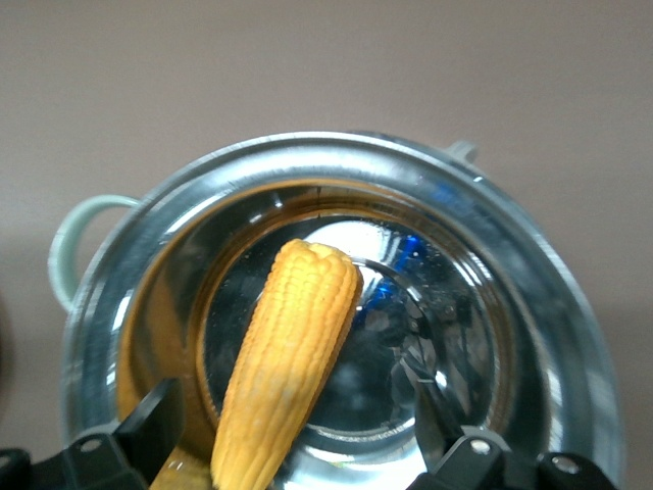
Q: Give the distance from the end effector fingertips to the pot at <337, 147>.
A: About 0.102 m.
Q: Give the distance from the end effector fingertips to the corn at <292, 348>.
A: About 0.029 m.
